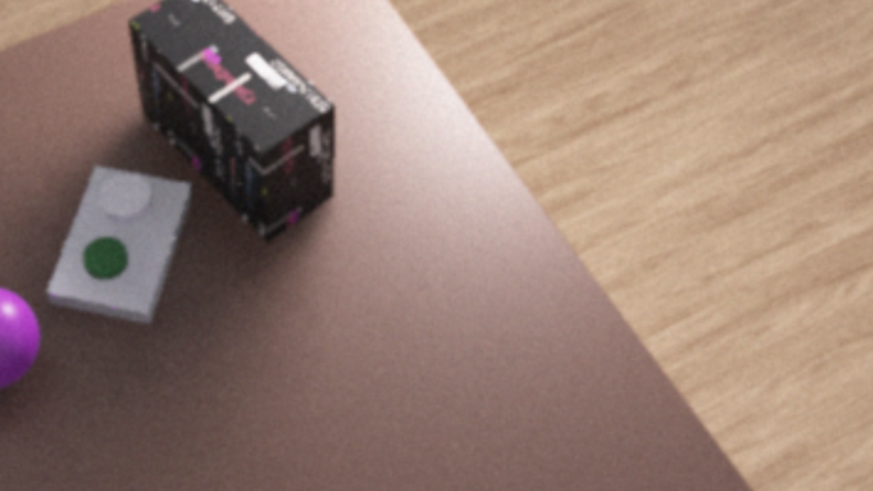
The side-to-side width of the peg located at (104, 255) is 3 cm.
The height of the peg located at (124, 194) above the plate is 1 cm.
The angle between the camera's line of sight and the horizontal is 58 deg.
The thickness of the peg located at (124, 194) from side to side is 4 cm.
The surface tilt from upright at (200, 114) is 1 deg.
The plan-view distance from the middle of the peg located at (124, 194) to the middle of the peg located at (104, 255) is 5 cm.
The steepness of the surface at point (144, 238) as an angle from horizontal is 0 deg.
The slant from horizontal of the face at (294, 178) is 90 deg.
